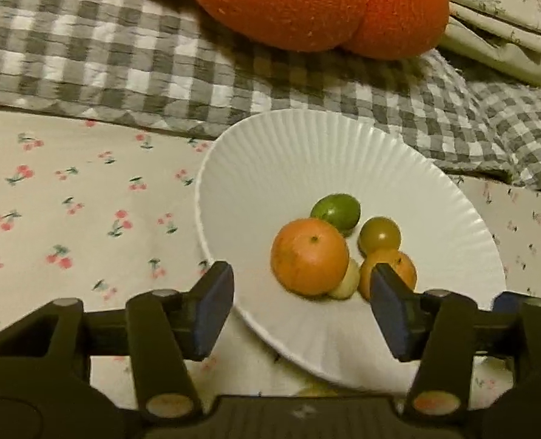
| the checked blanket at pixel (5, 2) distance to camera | 25.3 centimetres |
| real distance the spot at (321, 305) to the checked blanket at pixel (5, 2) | 29.3 centimetres |
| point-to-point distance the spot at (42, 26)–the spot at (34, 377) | 27.7 centimetres |
